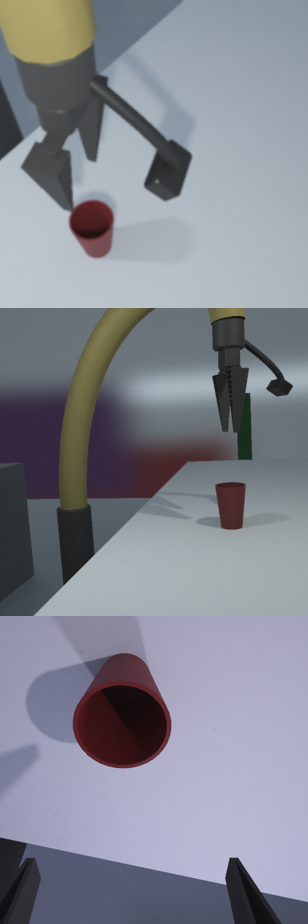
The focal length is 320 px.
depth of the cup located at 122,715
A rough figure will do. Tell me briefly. Roughly 279 millimeters.
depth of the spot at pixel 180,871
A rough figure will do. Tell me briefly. Roughly 456 millimeters.
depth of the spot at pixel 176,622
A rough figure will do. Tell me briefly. Roughly 263 millimeters.
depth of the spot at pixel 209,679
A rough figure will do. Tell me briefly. Roughly 293 millimeters.
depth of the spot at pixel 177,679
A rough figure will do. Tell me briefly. Roughly 291 millimeters.
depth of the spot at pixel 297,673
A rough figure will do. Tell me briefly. Roughly 295 millimeters.
